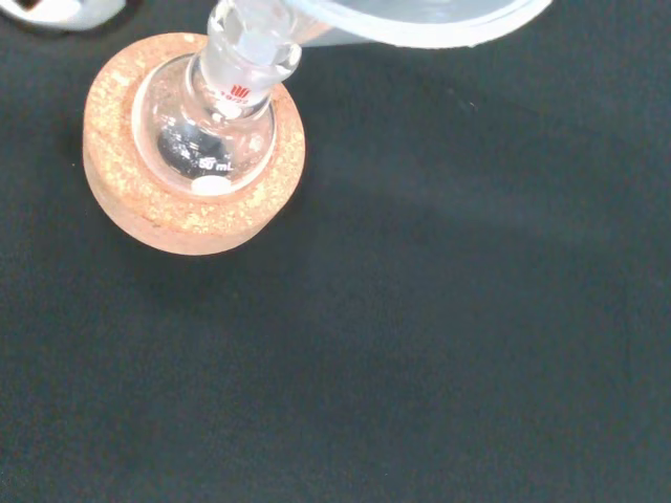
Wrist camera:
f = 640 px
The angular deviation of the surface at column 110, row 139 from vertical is 80 degrees.
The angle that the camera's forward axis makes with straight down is 26 degrees.
